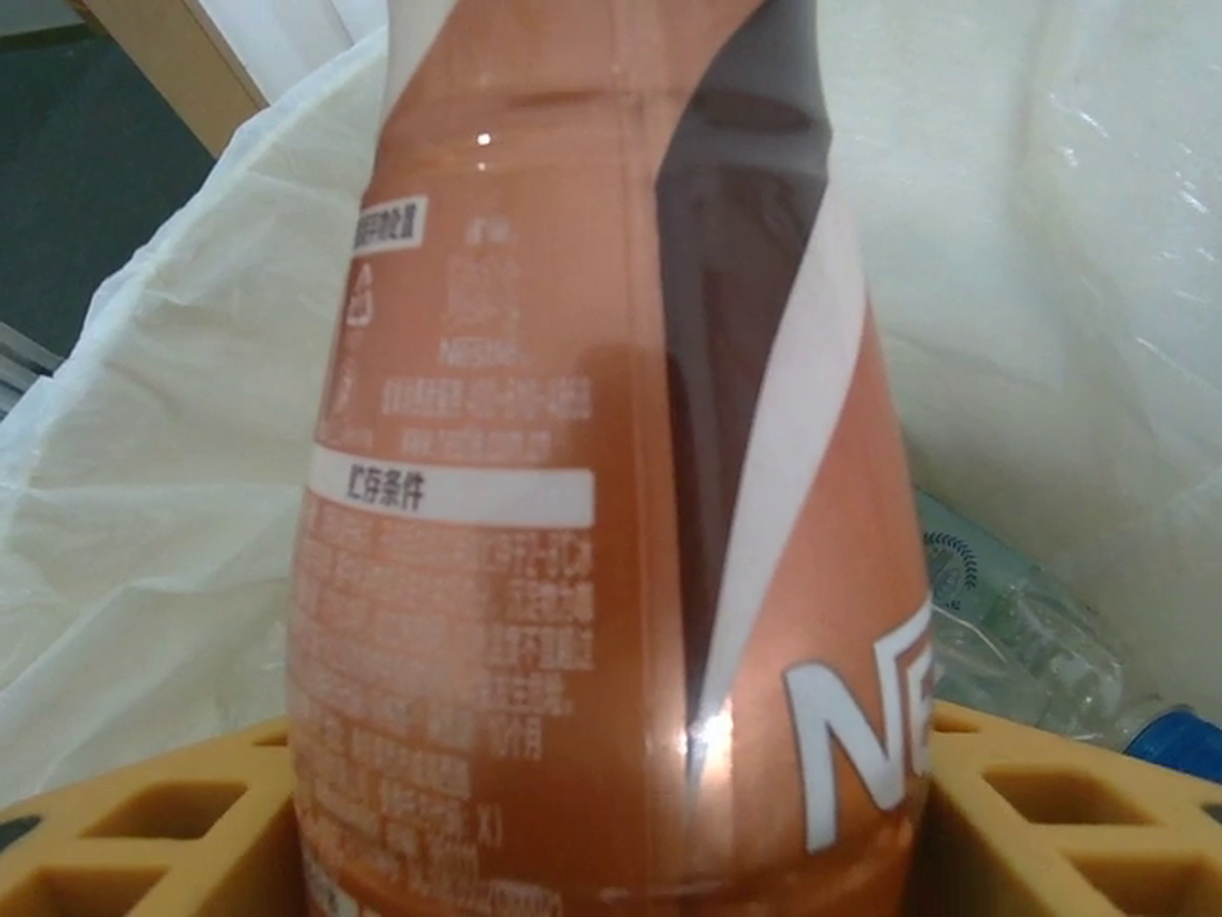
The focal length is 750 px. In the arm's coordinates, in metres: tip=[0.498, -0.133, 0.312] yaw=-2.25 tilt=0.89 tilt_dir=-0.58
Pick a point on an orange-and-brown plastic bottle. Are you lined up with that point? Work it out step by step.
Orange-and-brown plastic bottle: pixel (556, 480)
Where the gripper would land if lowered vertically: (609, 725)
Gap right in the picture ≈ 0.003 m
Gap up in the picture ≈ 0.013 m
Picture right, in the arm's axes = (cos(yaw), sin(yaw)) = (cos(-2.25), sin(-2.25)) = (-0.628, -0.778)
Picture up, in the arm's axes = (-sin(yaw), cos(yaw)) = (0.778, -0.628)
Move = gap right × picture right + gap up × picture up = 0.003 × (-0.628, -0.778) + 0.013 × (0.778, -0.628) = (0.008, -0.010) m
New position = tip + move = (0.498, -0.133) + (0.008, -0.010) = (0.506, -0.143) m
Length of the move = √(0.008² + (-0.010)²) = 0.013 m
Lined up (within 0.02 m)? 0.013 < 0.02, so yes
